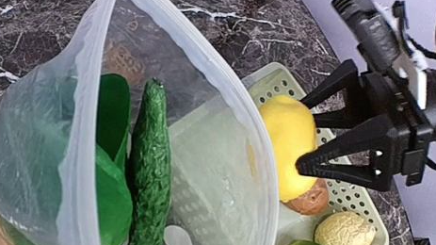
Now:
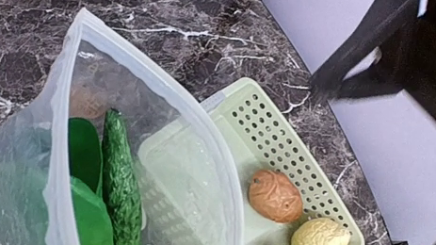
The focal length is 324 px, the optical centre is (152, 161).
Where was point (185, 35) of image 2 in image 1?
[212, 16]
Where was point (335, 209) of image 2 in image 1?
[362, 204]
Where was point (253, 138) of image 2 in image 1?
hidden
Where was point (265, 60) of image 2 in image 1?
[293, 45]
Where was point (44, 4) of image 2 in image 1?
out of view
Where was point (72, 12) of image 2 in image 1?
out of view
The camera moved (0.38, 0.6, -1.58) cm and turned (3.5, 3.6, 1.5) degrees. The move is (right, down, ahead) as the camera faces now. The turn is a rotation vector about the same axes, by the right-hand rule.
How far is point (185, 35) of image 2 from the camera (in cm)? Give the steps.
In image 1: (212, 16)
Lens distortion: too large to triangulate
Estimated depth ≈ 51.0 cm
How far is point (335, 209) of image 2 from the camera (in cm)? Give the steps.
In image 1: (362, 204)
Lens distortion: too large to triangulate
Estimated depth ≈ 39.2 cm
